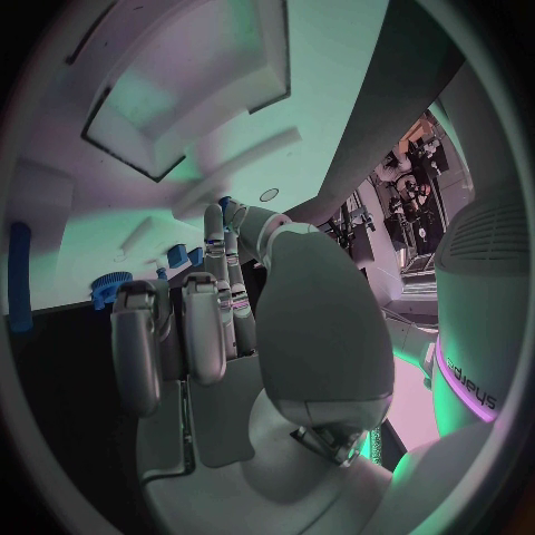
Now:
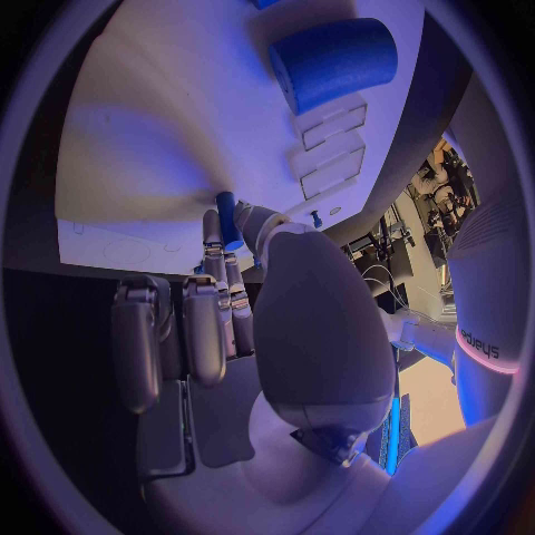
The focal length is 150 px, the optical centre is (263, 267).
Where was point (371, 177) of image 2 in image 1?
[330, 138]
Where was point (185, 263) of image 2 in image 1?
[77, 291]
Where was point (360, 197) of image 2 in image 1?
[313, 174]
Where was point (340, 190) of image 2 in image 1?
[265, 154]
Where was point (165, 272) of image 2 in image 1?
[64, 302]
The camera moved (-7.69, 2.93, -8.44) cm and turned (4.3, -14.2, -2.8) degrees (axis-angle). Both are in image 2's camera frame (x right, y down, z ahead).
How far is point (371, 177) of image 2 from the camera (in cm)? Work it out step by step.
Same point in image 1: (330, 138)
Lens distortion: too large to triangulate
Depth by eye ≈ 18.3 cm
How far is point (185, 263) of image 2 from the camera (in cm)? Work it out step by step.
Same point in image 1: (77, 291)
Lens distortion: too large to triangulate
Depth by eye ≈ 24.0 cm
